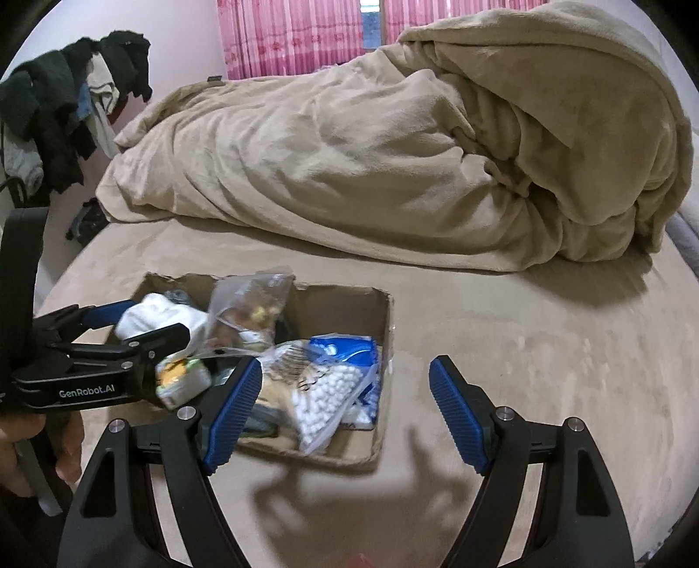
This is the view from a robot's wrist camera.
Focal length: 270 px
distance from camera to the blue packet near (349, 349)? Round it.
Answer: 20 cm.
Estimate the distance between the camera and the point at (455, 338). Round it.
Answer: 24 cm.
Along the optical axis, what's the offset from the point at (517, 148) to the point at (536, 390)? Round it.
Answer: -5 cm.
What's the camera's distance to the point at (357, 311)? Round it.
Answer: 21 cm.
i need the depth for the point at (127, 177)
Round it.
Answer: 40 cm.
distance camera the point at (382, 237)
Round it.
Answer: 31 cm.
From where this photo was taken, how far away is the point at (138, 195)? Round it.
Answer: 41 cm.
